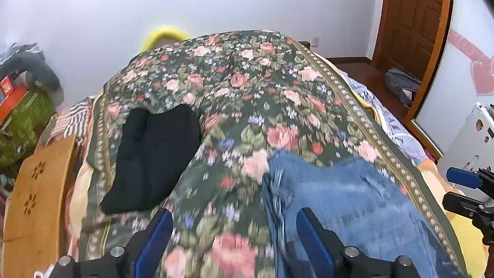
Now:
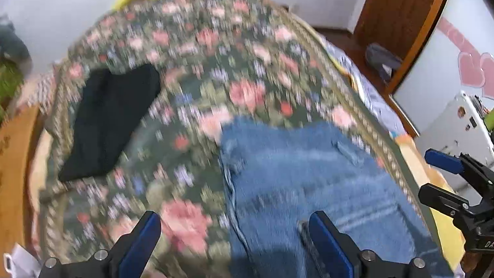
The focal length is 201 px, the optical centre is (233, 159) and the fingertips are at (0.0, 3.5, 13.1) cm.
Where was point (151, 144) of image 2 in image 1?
[198, 183]
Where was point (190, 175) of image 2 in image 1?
[237, 211]
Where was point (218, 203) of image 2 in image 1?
[263, 235]
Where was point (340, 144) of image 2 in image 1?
[368, 178]
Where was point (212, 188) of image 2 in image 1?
[258, 223]
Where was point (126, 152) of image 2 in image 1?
[176, 190]
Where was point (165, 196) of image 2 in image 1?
[214, 230]
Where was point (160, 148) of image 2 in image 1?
[207, 186]
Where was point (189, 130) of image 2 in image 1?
[233, 171]
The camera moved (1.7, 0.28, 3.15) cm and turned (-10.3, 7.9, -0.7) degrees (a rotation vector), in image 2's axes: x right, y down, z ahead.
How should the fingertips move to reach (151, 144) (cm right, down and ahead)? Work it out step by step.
In image 1: (198, 183)
Lens distortion: too large to triangulate
Estimated depth ≈ 24.8 cm
Right of the camera ≈ -10.7 cm
Down from the camera ≈ -1.9 cm
From the fingertips = (right, down, depth) - fingertips = (-10.7, -1.9, 24.8) - (0.0, 3.5, 13.1) = (-10.7, -5.4, 11.7) cm
If I closed now, would that point be between the fingertips? no
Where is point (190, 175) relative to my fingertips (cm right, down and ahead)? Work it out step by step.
In image 1: (237, 211)
Lens distortion: too large to triangulate
Estimated depth ≈ 21.6 cm
Right of the camera ≈ -4.8 cm
Down from the camera ≈ 1.7 cm
From the fingertips = (right, down, depth) - fingertips = (-4.8, 1.7, 21.6) - (0.0, 3.5, 13.1) = (-4.8, -1.8, 8.5) cm
If I closed now, would that point be between the fingertips? no
